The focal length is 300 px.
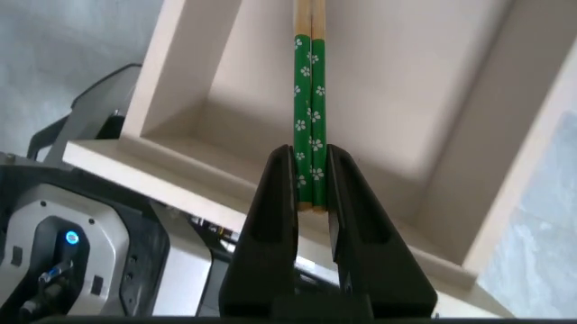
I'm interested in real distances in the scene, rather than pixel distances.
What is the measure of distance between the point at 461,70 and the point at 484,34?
0.166 ft

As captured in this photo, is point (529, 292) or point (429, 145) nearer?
point (429, 145)

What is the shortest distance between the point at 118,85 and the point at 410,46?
502 mm

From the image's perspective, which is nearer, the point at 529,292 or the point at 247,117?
the point at 247,117

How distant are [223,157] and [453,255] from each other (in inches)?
10.27

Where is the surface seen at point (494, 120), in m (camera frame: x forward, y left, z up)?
(0.301, -0.215, 0.042)

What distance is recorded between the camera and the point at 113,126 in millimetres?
543

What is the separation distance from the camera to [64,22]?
775 millimetres

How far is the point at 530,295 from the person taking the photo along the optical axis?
748 mm

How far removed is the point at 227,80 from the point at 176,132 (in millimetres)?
106

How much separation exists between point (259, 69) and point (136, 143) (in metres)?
0.198

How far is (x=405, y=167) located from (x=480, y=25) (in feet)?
0.680

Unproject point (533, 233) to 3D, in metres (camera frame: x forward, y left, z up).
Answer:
(0.737, -0.627, -0.185)

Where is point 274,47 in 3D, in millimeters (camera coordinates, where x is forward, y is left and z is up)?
(397, 16, 154)

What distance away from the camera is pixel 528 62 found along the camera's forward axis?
28.2 centimetres

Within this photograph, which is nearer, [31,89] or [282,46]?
[282,46]

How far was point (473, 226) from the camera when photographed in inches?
10.61

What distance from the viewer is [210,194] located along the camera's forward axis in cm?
23.8

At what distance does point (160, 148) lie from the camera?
273 millimetres

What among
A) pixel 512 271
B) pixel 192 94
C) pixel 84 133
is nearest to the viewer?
pixel 192 94

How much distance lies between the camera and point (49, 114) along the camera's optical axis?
0.809 metres

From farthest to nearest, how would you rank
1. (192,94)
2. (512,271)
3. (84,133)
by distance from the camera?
(512,271) > (84,133) > (192,94)

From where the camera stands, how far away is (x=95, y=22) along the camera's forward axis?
0.770 m
